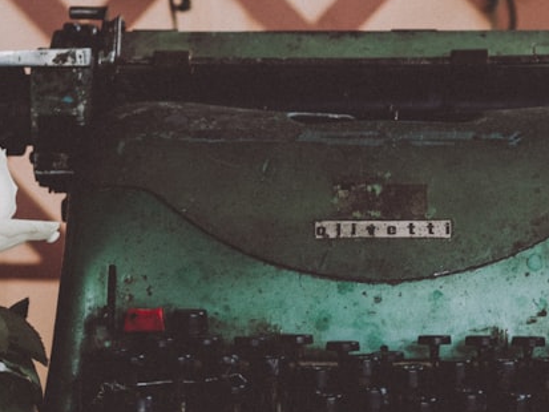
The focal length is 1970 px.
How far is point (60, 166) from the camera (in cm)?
117.3
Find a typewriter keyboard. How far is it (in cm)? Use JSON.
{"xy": [371, 408], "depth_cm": 97.7}
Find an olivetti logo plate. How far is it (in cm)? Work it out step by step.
Pixel: (383, 229)
Edges: (315, 229), (452, 229)
Size in pixels = 452 - 315 = 137 px
Physical size: about 7.3 cm
Depth = focal length * physical size / size in pixels = 1970 * 7.3 / 137 = 105.0 cm
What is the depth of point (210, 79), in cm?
116.3
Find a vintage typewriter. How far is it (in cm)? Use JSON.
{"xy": [367, 275], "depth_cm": 104.5}
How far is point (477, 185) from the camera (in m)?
1.047
